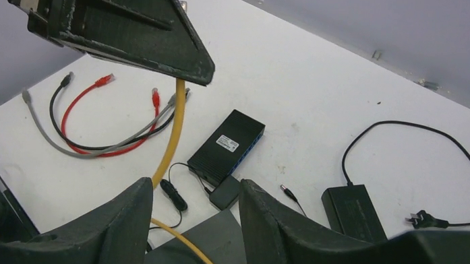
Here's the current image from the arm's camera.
> In this photo, which way must the white label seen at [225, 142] travel vertically to reach the plug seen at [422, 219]: up or down? Format: JSON
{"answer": "down"}
> The black box seen at [216, 160] doesn't move. Which direction in the frame, up or down, does the black power adapter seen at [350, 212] have to travel to reach it? Format: JSON
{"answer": "up"}
> Moving the plug toward the black box seen at [216, 160]: is that a move to the left or to the right in this view? Format: JSON
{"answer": "left"}
> For the plug to end up at the black power adapter, does it shift right or left? Format: JSON
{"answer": "left"}
> Based on the photo, is the black box seen at [216, 160] narrow enough to grip with fingers that open to 100 millimeters? Format: JSON
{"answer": true}
